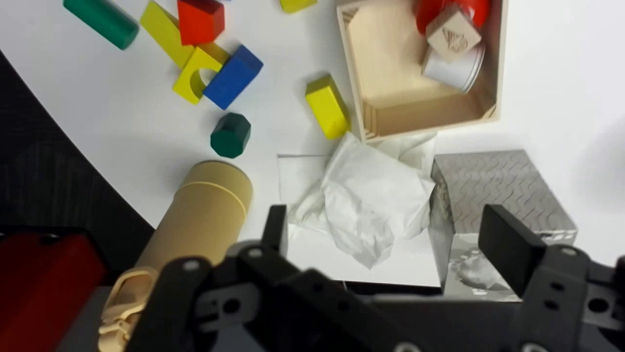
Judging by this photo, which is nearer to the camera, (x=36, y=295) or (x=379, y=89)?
(x=379, y=89)

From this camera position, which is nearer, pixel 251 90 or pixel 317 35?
pixel 317 35

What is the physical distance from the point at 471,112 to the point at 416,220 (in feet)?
0.471

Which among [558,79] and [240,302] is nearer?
[240,302]

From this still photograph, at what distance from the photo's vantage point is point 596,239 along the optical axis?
0.522m

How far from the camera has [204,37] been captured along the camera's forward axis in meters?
0.338

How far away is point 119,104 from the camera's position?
0.440m

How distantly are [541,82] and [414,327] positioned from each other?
397 mm

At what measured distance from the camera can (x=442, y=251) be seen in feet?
1.293

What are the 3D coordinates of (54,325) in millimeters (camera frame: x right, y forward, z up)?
(-1211, 1671, -691)

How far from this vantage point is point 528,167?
0.401 metres

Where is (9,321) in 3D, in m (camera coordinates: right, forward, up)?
(-1.239, 1.454, -0.583)

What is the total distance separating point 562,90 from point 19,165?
6.615 feet

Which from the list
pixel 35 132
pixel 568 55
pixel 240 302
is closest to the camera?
pixel 240 302

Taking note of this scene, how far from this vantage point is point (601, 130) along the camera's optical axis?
412 mm

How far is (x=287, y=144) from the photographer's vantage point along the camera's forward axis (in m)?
0.455

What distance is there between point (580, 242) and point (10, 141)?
199.0 cm

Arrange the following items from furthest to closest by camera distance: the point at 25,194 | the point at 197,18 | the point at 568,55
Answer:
the point at 25,194
the point at 568,55
the point at 197,18

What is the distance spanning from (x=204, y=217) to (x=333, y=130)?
0.569 ft

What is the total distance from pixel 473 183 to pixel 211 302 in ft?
1.156

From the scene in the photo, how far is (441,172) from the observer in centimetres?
41.5

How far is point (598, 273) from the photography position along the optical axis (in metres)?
0.111

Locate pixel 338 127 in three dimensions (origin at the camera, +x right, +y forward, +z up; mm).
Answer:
(25, 390, 55)
